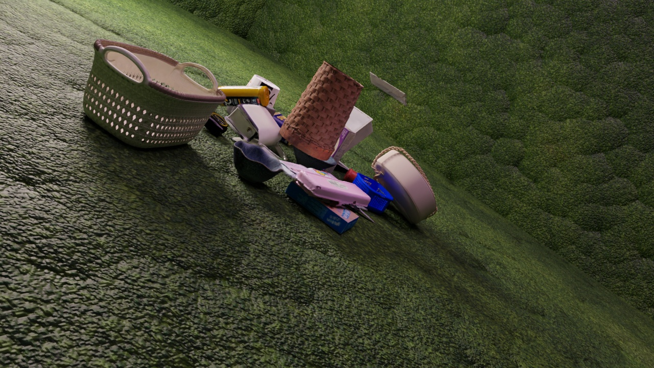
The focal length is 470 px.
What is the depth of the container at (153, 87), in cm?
84.5
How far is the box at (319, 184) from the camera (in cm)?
103.2
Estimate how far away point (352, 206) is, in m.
1.153
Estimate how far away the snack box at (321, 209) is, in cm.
101.0
